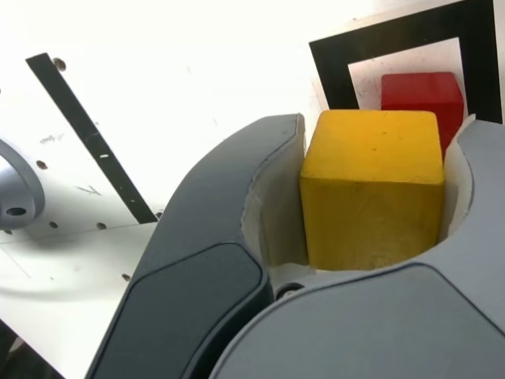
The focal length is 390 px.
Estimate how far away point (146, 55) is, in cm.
24.3
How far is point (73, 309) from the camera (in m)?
0.426
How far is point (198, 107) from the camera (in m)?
0.258
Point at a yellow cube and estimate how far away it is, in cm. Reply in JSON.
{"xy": [373, 189], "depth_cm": 10.6}
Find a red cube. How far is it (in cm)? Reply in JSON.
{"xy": [420, 96], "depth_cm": 19.4}
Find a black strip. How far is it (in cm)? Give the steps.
Location: (90, 137)
Endpoints: (36, 56), (150, 222)
Apparent size = √((150 − 36)² + (222 − 56)²) = 201 px
Real size ≈ 14.9 cm
Depth = focal length × real size ÷ apparent size = 390 × 14.9 ÷ 201 = 28.9 cm
